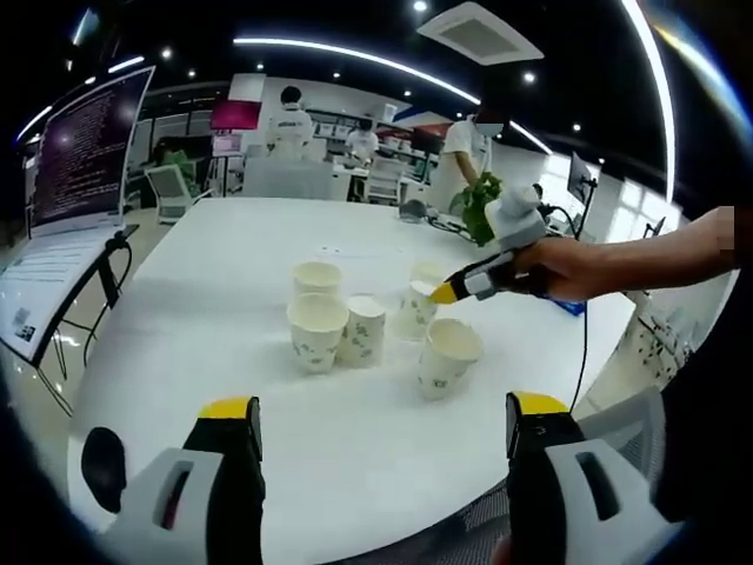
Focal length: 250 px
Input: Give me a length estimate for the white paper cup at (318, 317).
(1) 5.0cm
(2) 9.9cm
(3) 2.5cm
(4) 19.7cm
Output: (2) 9.9cm
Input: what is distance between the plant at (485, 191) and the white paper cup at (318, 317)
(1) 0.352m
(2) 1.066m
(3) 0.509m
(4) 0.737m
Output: (4) 0.737m
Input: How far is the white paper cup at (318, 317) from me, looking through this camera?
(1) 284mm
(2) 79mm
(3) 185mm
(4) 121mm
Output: (1) 284mm
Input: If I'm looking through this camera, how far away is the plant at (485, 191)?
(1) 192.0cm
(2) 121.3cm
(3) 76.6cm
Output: (3) 76.6cm
